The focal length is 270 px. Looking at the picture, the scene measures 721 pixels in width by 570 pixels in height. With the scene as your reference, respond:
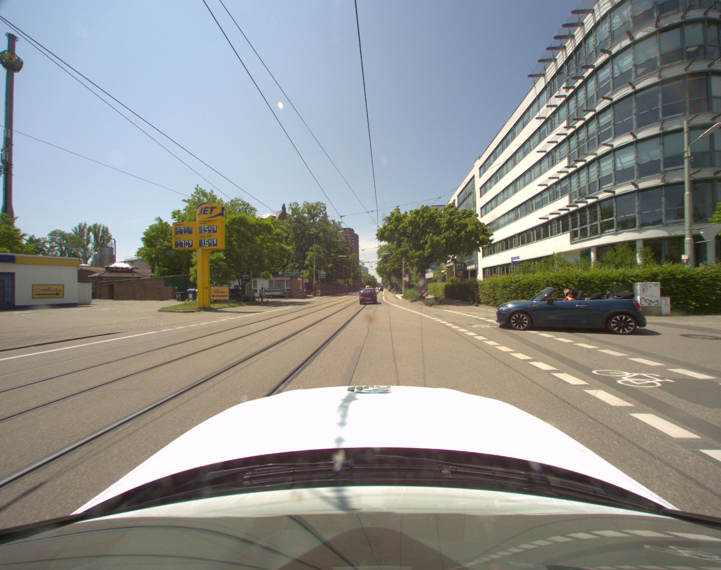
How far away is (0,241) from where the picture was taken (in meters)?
36.8

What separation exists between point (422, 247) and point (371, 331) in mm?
14892

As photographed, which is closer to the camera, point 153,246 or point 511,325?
point 511,325

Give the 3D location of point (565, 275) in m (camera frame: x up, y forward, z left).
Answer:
(0.38, 12.64, -9.38)

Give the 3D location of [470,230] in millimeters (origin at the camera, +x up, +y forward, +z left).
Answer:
(3902, 20304, -7929)

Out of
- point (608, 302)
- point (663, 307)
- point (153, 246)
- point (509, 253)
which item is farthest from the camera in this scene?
point (153, 246)

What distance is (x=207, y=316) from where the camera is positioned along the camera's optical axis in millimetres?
17460

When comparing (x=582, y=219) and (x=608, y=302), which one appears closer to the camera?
(x=608, y=302)

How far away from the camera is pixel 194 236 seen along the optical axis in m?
20.5

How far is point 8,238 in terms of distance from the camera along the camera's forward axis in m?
36.4

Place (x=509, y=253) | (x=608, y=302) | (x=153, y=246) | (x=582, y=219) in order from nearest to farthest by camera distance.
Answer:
(x=608, y=302) < (x=582, y=219) < (x=509, y=253) < (x=153, y=246)

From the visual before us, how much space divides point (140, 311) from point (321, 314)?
601 inches

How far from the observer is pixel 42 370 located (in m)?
5.51

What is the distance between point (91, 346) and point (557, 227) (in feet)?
99.6

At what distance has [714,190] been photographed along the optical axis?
1532 cm

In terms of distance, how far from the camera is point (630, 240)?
680 inches

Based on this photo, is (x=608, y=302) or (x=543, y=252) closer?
(x=608, y=302)

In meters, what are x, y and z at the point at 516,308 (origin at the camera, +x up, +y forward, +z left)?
(-0.83, 8.87, -4.96)

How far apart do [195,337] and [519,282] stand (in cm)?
1528

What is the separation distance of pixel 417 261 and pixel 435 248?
1941 millimetres

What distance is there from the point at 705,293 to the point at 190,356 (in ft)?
60.5

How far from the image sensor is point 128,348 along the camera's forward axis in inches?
295

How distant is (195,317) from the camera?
676 inches
